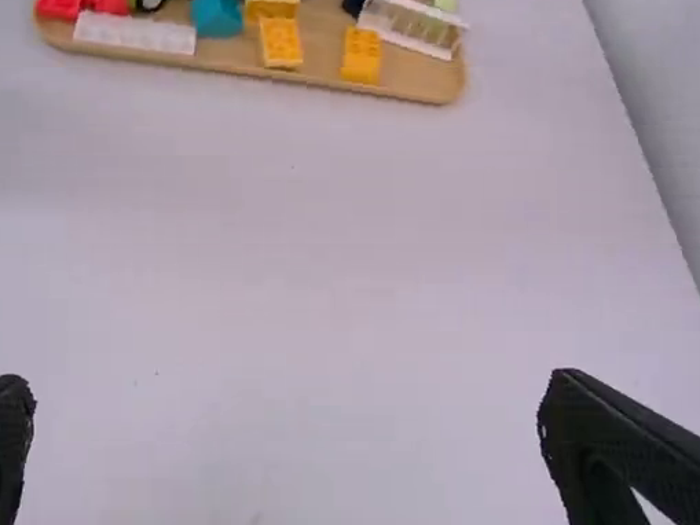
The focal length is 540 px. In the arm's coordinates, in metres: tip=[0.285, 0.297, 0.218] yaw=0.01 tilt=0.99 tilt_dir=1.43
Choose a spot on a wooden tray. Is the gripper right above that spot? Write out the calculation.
Wooden tray: at (413, 76)
Spot straight below the gripper: (198, 481)
Offset right in the image ~ 0.169 m
Offset up in the image ~ 0.331 m
Image right, in the arm's axes = (cos(yaw), sin(yaw)) = (cos(0.01), sin(0.01)) = (1.000, 0.010)
Image up, in the arm's axes = (-sin(yaw), cos(yaw)) = (-0.010, 1.000)
Move = offset right * image right + offset up * image up = 0.169 * (1.000, 0.010) + 0.331 * (-0.010, 1.000) = (0.166, 0.333) m
Goal = tip + move = (0.285, 0.297) + (0.166, 0.333) = (0.451, 0.630) m
Length of the move = sqrt(0.166**2 + 0.333**2) = 0.372 m
Lined up (within 0.02 m)? 0.372 >= 0.02, so no
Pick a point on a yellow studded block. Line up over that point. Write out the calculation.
Yellow studded block: at (281, 44)
Spot straight below the gripper: (198, 481)
Offset right in the image ~ 0.042 m
Offset up in the image ~ 0.325 m
Image right, in the arm's axes = (cos(yaw), sin(yaw)) = (cos(0.01), sin(0.01)) = (1.000, 0.010)
Image up, in the arm's axes = (-sin(yaw), cos(yaw)) = (-0.010, 1.000)
Move = offset right * image right + offset up * image up = 0.042 * (1.000, 0.010) + 0.325 * (-0.010, 1.000) = (0.039, 0.325) m
Goal = tip + move = (0.285, 0.297) + (0.039, 0.325) = (0.324, 0.622) m
Length of the move = sqrt(0.039**2 + 0.325**2) = 0.327 m
Lined up already (within 0.02 m)? 0.327 >= 0.02, so no
